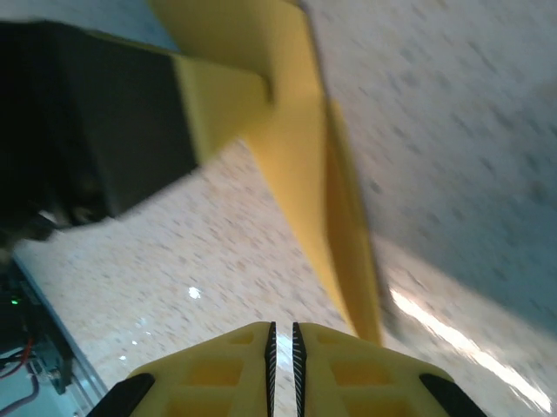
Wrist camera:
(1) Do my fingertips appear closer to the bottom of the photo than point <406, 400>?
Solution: No.
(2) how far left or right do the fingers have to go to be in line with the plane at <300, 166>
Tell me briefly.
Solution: That's 0.006 m to the right.
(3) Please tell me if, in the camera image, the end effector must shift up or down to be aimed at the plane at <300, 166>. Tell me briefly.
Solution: The answer is up.
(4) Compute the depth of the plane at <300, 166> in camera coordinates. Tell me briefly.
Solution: Its depth is about 0.132 m.
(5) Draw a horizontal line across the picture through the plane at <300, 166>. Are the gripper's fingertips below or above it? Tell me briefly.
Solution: The gripper's fingertips appear below the plane at <300, 166> in the picture.
